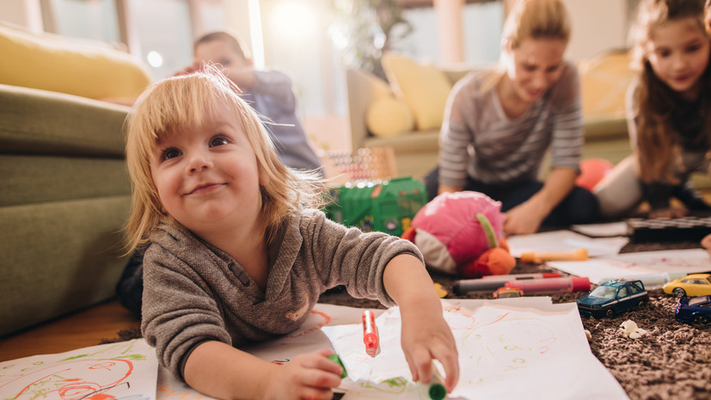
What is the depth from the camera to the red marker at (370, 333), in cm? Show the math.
Opposite edges: (368, 310), (372, 357)
Actual size across the line of sight ≈ 5.6 cm
Size in pixels = √((372 − 368)² + (357 − 310)²) = 47 px
Focal length ≈ 440 px
Distance from the camera = focal length × actual size / size in pixels = 440 × 5.6 / 47 = 52.4 cm
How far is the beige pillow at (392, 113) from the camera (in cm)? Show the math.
Opposite edges: (365, 116), (412, 116)
Actual size across the line of sight ≈ 24.1 cm
Size in pixels = 412 − 365 = 47 px
Distance from the camera = focal length × actual size / size in pixels = 440 × 24.1 / 47 = 225.6 cm
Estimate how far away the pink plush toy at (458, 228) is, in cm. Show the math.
Opposite edges: (401, 236), (503, 236)
Actual size across the line of sight ≈ 20.6 cm
Size in pixels = 503 − 401 = 102 px
Distance from the camera = focal length × actual size / size in pixels = 440 × 20.6 / 102 = 88.9 cm
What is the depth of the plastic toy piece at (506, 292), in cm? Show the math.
Opposite edges: (492, 294), (522, 292)
Actual size across the line of sight ≈ 4.5 cm
Size in pixels = √((522 − 492)² + (294 − 292)²) = 30 px
Distance from the camera = focal length × actual size / size in pixels = 440 × 4.5 / 30 = 66.0 cm
